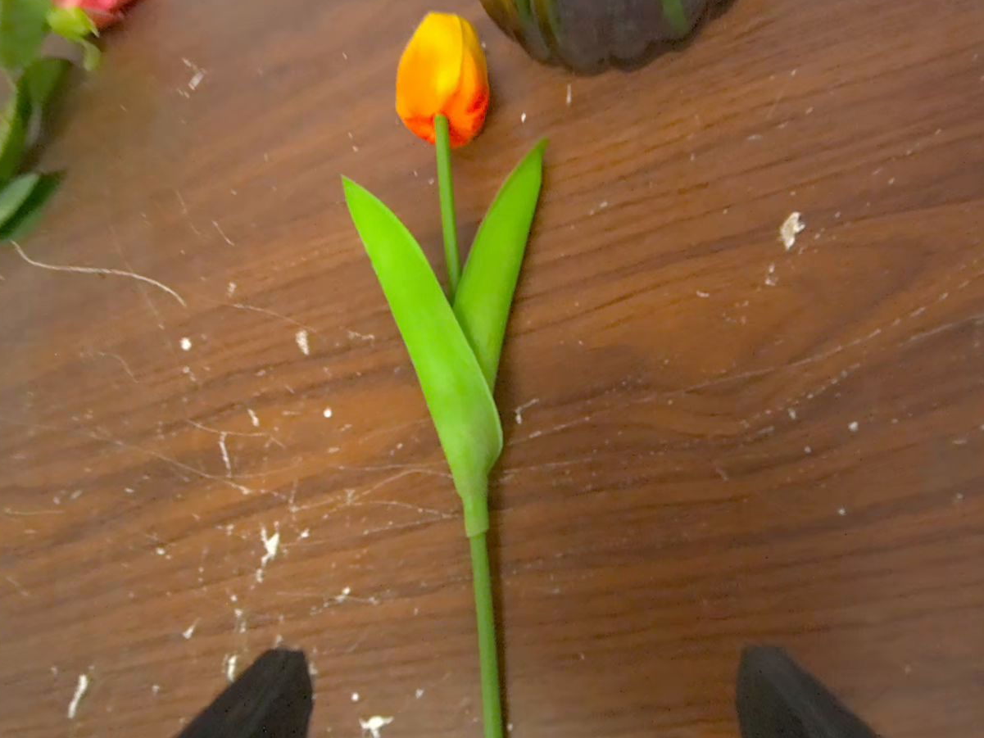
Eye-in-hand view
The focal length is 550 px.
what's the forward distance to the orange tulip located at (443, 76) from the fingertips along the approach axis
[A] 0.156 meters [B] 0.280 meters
[A]
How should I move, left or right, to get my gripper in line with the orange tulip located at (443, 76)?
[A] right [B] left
[B]
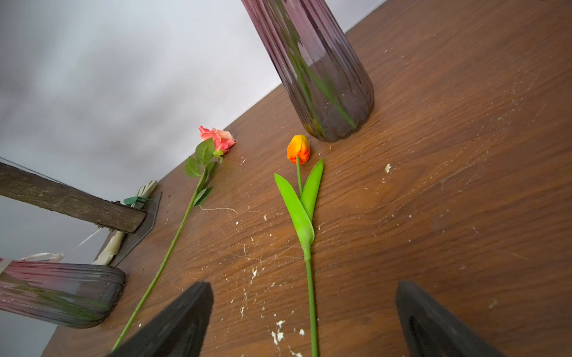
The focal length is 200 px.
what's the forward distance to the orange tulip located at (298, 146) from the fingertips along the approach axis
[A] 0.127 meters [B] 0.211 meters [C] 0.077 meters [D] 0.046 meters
[B]
